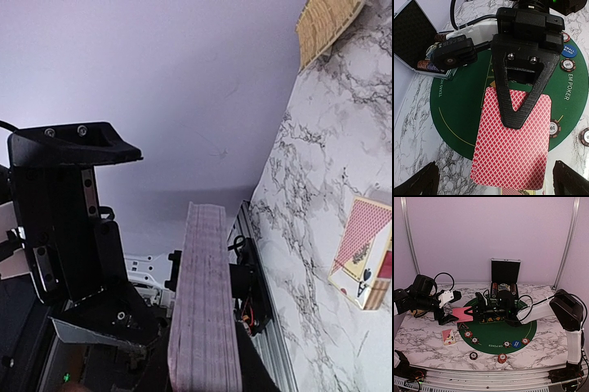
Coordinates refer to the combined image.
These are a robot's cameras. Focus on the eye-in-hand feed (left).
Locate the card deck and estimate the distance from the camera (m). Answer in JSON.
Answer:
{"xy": [203, 302], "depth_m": 0.070}

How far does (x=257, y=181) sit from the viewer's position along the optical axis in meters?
0.64

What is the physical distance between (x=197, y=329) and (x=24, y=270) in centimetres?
16.3

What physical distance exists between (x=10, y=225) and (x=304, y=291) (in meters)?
0.33

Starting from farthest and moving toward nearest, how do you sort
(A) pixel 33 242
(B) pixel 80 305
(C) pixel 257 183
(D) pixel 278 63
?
(C) pixel 257 183, (D) pixel 278 63, (B) pixel 80 305, (A) pixel 33 242

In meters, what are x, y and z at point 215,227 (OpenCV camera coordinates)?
(0.008, 0.012, 0.106)

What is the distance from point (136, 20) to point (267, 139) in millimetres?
363

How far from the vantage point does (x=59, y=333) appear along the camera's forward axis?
157mm

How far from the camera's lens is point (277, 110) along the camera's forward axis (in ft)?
1.80

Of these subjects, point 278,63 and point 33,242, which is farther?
point 278,63

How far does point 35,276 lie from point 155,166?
47.0 centimetres

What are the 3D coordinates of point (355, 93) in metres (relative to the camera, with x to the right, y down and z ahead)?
(0.194, -0.125, 0.289)

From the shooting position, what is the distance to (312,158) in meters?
0.38

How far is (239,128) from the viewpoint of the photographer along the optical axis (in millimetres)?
571

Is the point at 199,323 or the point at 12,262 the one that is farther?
the point at 12,262

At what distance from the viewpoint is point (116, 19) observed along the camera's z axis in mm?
445

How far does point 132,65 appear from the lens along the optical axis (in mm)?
497

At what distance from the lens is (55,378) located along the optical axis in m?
3.28
